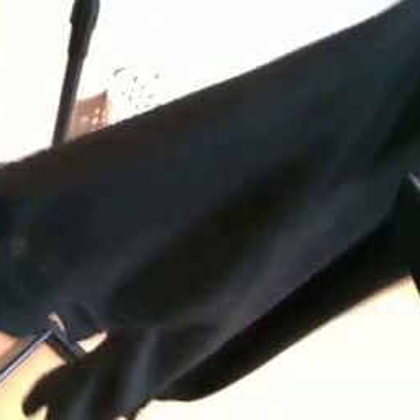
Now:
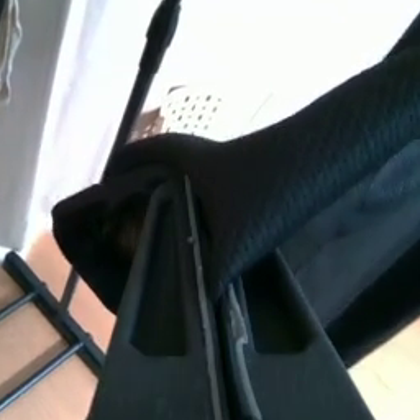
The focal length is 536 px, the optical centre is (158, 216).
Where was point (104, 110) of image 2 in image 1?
[48, 97]
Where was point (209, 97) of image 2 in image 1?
[157, 75]
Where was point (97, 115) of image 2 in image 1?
[42, 102]
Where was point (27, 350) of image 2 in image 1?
out of view
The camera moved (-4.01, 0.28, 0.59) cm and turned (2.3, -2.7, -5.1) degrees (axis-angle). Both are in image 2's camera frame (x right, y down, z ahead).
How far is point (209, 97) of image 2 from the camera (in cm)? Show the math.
In image 1: (157, 75)
Lens distortion: small
Corrected for the turn = (157, 75) rotated by (-2.3, 2.7, 5.1) degrees = (194, 99)
Parallax in x = 194 - 209 = -15 px
Pixels from centre = 194 - 158 = 36 px
Depth = (focal length * move right - pixels from centre * move ahead) / parallax = (536 * (-4.01) - 36 * 0.59) / (-15) = (-2149.36 - 21.24) / (-15) = -2170.6 / (-15) = 144.7 cm
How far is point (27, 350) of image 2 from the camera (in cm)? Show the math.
In image 1: out of view, so can't triangulate
Depth by eye: about 119.1 cm
